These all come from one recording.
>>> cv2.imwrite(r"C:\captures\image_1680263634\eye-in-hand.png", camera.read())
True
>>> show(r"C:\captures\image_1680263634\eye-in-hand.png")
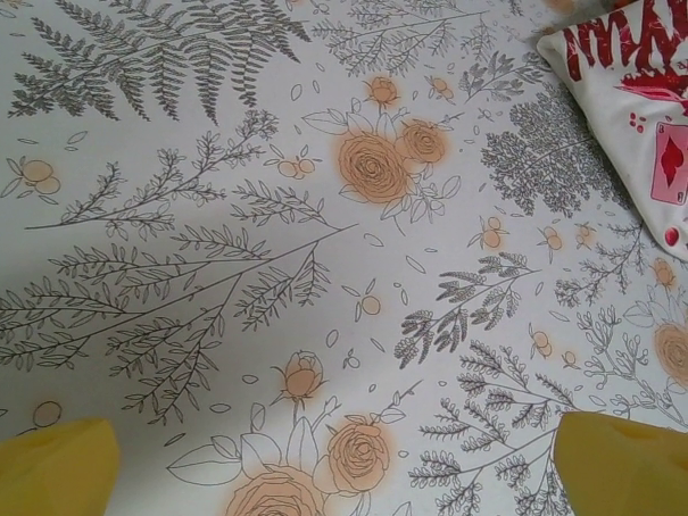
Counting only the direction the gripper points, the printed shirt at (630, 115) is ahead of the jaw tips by 25 centimetres.
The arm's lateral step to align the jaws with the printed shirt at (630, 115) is 20 centimetres to the right.
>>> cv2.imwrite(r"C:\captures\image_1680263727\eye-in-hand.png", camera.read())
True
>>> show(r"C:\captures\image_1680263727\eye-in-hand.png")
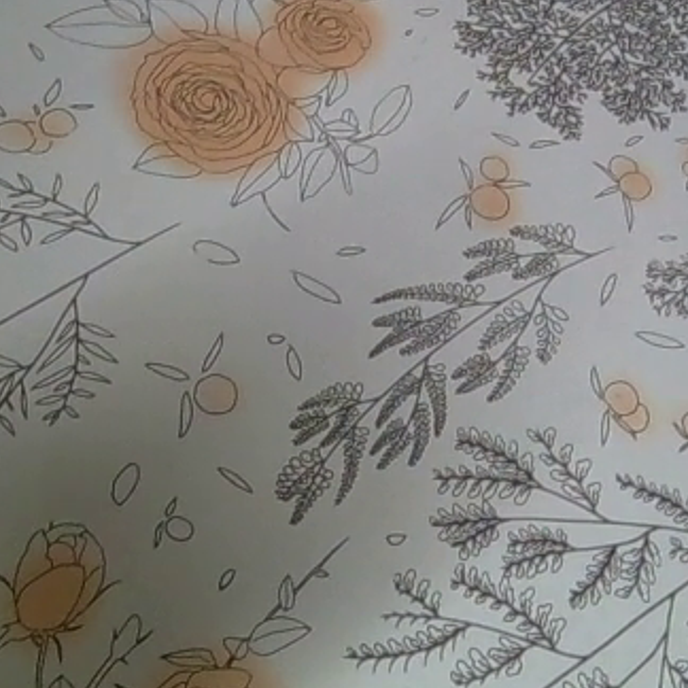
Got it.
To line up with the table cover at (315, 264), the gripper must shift left.
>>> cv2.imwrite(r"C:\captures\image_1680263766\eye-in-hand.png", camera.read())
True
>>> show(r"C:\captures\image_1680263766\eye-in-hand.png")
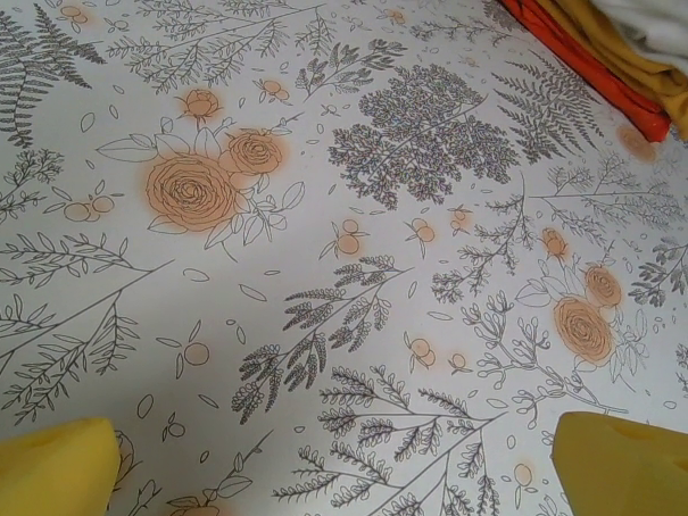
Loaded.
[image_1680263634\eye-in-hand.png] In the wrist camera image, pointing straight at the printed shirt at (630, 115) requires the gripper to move up.
